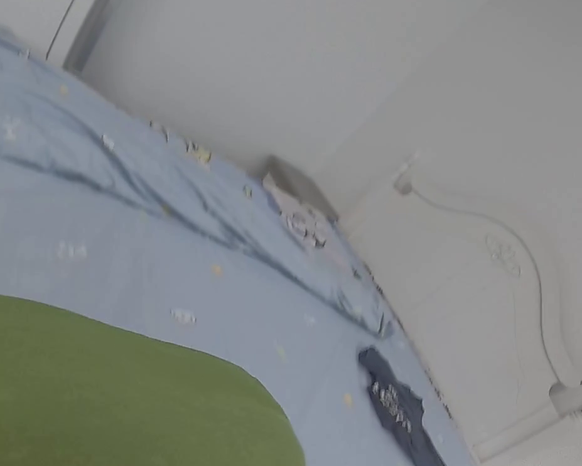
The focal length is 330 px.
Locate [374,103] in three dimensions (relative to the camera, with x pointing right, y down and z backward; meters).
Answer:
(0.529, -0.834, -2.049)

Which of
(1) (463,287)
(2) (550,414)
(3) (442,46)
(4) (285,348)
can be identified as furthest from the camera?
(3) (442,46)

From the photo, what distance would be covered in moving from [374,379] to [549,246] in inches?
38.74

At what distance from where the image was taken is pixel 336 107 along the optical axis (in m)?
1.98

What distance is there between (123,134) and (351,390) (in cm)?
83.7

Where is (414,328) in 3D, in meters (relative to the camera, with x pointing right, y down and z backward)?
(0.584, 0.424, -1.428)

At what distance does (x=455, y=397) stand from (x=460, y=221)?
79.3 cm

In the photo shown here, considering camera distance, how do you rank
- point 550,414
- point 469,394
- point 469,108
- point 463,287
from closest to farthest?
1. point 550,414
2. point 469,394
3. point 463,287
4. point 469,108

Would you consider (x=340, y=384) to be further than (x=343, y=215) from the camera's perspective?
No

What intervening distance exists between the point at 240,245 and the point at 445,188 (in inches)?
46.95

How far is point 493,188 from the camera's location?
1.43 metres

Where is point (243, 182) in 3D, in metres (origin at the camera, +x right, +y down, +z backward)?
(-0.180, -0.196, -1.254)

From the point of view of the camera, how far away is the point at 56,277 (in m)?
0.41

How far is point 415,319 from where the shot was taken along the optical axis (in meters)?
1.44

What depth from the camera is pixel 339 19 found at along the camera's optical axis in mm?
1610

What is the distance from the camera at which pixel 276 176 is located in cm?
188.5

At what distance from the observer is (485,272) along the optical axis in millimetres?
1305

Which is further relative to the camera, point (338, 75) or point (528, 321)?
point (338, 75)

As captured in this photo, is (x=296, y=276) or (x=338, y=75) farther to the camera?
(x=338, y=75)

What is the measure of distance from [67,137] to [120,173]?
13.6 cm

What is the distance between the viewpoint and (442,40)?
73.98 inches

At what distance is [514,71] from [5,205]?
2153 mm

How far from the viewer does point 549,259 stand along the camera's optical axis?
1.15 meters
